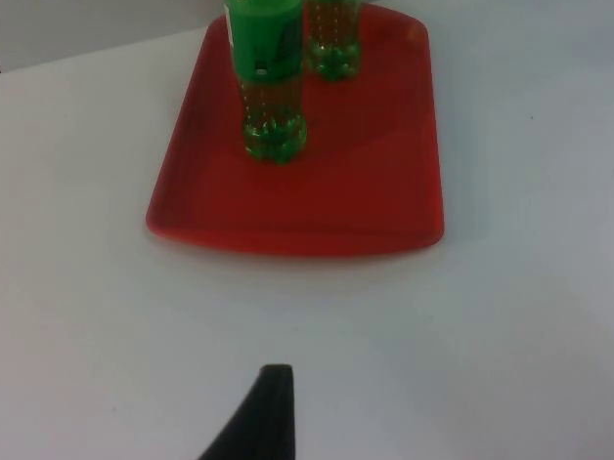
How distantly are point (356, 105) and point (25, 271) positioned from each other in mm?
352

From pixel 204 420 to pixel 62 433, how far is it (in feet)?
0.313

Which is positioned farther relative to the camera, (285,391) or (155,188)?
(155,188)

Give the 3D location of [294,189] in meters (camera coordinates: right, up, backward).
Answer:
(-0.011, 0.037, -0.550)

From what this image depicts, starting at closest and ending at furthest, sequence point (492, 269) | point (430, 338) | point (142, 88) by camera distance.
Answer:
1. point (430, 338)
2. point (492, 269)
3. point (142, 88)

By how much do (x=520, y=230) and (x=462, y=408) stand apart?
0.584 feet

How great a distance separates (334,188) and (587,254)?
0.221 meters

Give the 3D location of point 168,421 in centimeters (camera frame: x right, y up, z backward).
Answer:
(-9.4, -13.1, -41.0)

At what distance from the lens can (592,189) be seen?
54.7 cm

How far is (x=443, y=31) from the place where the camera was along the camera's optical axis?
0.724m

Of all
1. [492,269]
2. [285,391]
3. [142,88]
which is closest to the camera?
[285,391]

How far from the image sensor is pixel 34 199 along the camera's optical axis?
0.550 meters

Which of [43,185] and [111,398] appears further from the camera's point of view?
[43,185]

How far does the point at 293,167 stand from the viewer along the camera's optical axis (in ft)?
1.869

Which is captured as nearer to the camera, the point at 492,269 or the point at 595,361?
the point at 595,361

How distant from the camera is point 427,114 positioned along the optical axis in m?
0.610

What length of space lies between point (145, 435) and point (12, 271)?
19.3cm

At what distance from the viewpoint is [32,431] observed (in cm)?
40.7

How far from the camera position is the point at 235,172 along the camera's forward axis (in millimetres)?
566

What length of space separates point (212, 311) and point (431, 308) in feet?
0.560

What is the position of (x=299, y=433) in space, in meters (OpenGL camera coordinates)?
(-0.005, -0.137, -0.403)

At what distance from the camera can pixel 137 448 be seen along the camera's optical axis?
39.8 cm

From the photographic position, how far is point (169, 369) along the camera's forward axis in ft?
1.427
